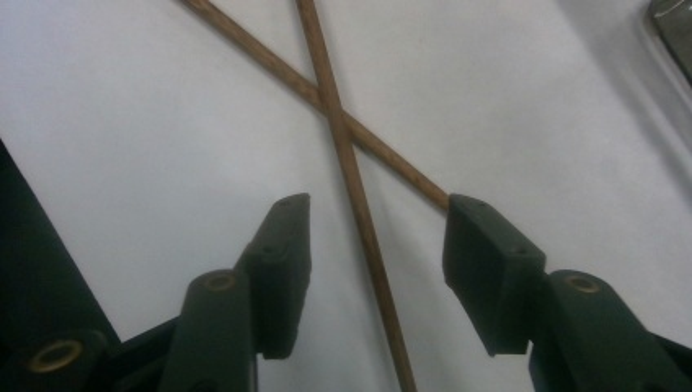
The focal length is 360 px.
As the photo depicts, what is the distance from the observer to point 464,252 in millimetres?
87

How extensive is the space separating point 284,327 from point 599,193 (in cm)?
13.4

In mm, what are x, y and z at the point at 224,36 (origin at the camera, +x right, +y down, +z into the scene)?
(-47, -62, 137)

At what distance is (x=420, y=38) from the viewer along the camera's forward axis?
14.1 centimetres

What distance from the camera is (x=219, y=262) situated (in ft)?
0.424

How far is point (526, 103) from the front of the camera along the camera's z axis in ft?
0.462

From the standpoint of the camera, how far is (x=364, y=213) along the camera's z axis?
0.132 metres

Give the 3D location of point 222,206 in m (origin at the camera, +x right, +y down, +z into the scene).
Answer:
(-0.045, 0.004, 0.131)

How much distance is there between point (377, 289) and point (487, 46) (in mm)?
106

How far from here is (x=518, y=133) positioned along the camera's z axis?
5.50 inches

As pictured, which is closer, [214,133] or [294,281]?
[294,281]

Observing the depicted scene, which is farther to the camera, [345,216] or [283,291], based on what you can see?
[345,216]

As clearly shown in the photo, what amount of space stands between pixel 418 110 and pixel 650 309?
0.118 meters

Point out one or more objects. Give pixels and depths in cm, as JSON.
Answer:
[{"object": "crossed wooden chopsticks", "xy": [340, 123], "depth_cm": 13.5}]

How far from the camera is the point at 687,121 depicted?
0.470ft

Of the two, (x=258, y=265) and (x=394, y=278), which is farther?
(x=394, y=278)

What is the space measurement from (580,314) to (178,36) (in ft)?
0.499

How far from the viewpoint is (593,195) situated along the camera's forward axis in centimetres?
13.9
